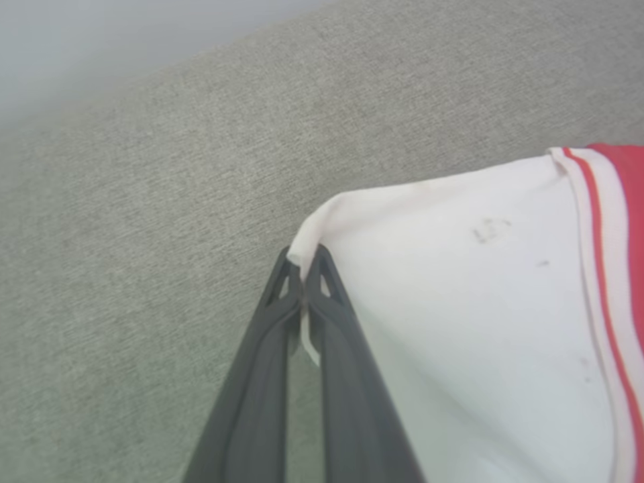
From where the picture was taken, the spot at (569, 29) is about 7.0 inches away.
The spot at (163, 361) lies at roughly 5.0 inches from the camera.
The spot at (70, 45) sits 10.3 inches from the camera.
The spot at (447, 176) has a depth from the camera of 5.8 inches.
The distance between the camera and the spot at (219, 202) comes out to 5.9 inches.
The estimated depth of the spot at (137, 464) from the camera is 4.6 inches.
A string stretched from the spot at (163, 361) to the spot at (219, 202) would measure 2.8 inches.
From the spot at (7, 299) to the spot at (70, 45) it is 9.4 inches.
